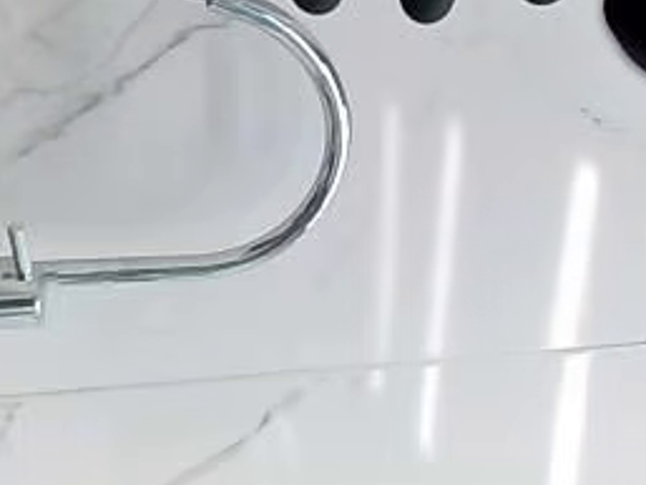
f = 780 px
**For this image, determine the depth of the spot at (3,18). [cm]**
59.4

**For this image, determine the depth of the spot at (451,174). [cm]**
69.1

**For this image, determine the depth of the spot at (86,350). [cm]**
67.3

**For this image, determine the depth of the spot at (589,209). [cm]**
72.9

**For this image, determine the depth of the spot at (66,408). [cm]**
68.4

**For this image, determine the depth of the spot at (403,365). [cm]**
73.4

